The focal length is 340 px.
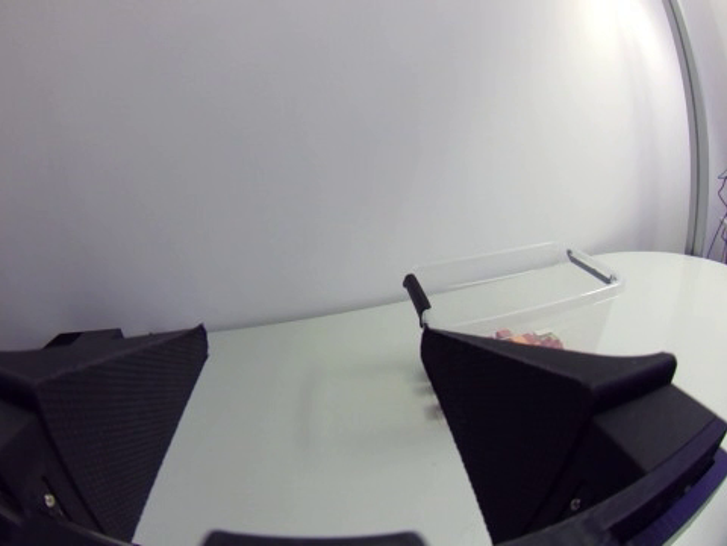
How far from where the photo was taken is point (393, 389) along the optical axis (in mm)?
524

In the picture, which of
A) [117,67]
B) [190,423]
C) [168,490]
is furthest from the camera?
[117,67]

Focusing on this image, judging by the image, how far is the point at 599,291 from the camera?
0.341m

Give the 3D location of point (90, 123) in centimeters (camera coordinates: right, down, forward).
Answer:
(-62.1, -34.0, 54.9)

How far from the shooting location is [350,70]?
62.2 centimetres

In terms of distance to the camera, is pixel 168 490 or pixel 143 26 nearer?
pixel 168 490

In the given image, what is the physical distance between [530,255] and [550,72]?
55.3cm

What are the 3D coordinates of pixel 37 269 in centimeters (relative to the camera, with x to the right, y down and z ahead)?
(-89.9, 1.1, 63.4)

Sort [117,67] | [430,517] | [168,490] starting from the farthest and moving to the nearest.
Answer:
[117,67], [168,490], [430,517]

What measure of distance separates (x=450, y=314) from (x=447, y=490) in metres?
0.271

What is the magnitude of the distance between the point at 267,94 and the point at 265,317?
0.503 meters

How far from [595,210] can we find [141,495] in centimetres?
109.8

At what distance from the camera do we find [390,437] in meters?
0.427

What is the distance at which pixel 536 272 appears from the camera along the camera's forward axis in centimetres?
51.8

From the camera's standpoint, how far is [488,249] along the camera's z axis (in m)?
0.812

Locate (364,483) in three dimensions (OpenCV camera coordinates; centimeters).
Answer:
(1.0, 25.3, 36.0)

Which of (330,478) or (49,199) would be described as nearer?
(330,478)

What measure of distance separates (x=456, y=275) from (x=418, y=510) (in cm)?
33.5

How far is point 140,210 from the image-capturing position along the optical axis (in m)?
0.648

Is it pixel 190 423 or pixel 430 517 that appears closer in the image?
pixel 430 517

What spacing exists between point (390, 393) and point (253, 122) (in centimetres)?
57.5

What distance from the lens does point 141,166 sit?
614 mm

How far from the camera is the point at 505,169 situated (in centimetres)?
74.9
